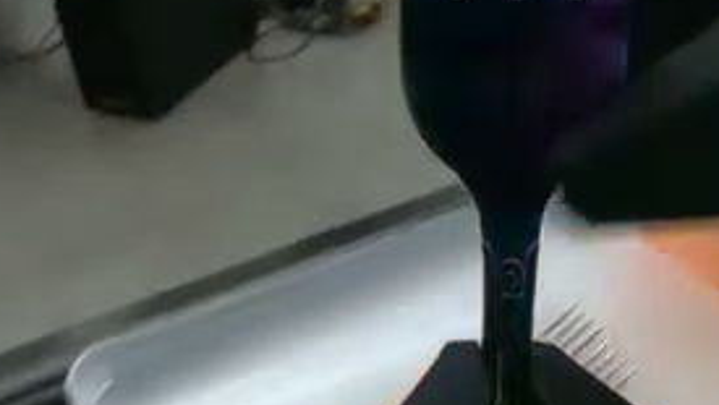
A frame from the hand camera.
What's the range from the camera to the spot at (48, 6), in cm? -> 320.8 cm
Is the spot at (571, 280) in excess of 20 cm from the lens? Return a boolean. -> true
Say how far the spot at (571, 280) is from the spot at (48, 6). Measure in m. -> 3.111 m
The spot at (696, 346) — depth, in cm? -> 38.8 cm
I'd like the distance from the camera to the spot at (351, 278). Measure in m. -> 0.423 m
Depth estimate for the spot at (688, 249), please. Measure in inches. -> 16.4 in
